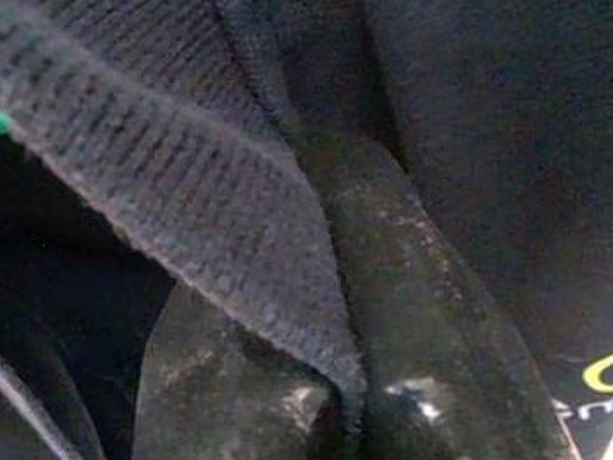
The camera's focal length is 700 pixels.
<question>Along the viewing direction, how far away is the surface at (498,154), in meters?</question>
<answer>0.102 meters.</answer>
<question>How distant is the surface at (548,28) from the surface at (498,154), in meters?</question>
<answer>0.021 meters.</answer>
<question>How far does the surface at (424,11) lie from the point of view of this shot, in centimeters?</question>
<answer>8.3 centimeters.</answer>
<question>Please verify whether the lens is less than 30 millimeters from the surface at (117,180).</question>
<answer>Nope.</answer>
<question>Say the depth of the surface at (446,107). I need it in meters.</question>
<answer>0.096 meters.</answer>
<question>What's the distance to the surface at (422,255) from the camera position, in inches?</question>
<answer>2.5 inches.</answer>
